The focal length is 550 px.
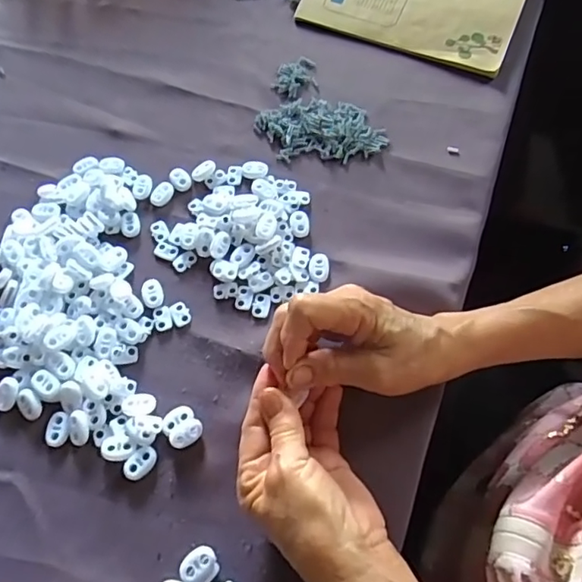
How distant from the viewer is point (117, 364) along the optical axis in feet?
1.31

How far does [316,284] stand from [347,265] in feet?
0.10

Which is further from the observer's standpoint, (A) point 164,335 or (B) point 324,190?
(B) point 324,190

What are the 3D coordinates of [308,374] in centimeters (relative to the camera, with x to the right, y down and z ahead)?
(1.1, 4.9, 34.1)

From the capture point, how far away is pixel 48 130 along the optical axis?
0.49 m

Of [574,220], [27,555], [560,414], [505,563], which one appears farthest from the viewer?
[574,220]

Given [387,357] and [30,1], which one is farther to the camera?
[30,1]

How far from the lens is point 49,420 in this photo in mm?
388

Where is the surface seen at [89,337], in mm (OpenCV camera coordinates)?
(-147, 32, 405)

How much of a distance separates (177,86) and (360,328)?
12.66 inches

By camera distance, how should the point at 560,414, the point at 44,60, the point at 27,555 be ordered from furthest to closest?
the point at 44,60
the point at 560,414
the point at 27,555

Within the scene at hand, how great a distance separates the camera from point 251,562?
0.36 m

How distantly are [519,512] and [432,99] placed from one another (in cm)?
34.7

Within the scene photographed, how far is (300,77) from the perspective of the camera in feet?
1.66

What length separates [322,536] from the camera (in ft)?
0.96

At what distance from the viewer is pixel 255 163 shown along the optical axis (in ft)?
1.50

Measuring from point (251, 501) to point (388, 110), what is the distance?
1.132 ft

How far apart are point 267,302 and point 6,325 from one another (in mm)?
194

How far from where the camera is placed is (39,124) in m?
0.50

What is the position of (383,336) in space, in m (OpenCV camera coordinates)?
(0.055, 0.026, 0.332)

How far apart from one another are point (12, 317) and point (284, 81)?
1.023 feet

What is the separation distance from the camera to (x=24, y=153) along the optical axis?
0.48 metres

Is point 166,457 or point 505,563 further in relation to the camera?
point 166,457
